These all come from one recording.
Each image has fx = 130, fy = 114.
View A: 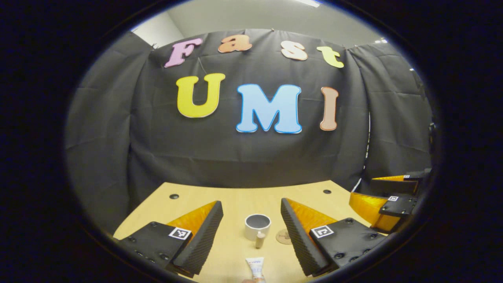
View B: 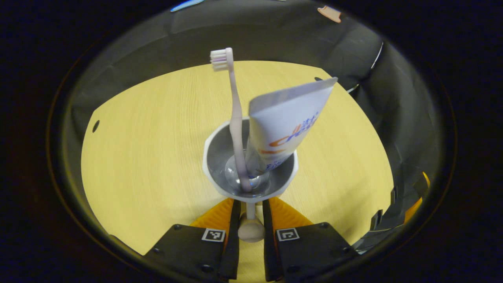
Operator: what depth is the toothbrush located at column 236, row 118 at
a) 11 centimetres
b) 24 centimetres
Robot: a) 11 centimetres
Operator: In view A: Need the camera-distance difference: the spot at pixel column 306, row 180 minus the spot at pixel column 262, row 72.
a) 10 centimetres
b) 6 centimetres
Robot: a) 10 centimetres
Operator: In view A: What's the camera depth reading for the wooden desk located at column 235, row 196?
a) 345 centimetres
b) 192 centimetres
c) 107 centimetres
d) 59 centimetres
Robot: d) 59 centimetres
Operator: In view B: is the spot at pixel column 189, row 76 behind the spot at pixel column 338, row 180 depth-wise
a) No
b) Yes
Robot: b) Yes
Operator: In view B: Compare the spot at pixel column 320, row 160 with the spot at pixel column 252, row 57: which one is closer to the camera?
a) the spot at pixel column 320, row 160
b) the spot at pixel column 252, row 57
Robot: a) the spot at pixel column 320, row 160
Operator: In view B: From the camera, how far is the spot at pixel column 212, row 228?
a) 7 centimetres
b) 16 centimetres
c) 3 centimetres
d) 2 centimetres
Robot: a) 7 centimetres
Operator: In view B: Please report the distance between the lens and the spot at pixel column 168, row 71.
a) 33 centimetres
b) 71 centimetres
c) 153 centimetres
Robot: a) 33 centimetres
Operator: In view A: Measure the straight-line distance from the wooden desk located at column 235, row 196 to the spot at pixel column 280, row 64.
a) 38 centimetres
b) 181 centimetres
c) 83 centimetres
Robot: c) 83 centimetres
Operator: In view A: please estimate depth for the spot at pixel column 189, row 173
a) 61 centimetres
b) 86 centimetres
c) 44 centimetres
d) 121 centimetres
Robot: a) 61 centimetres
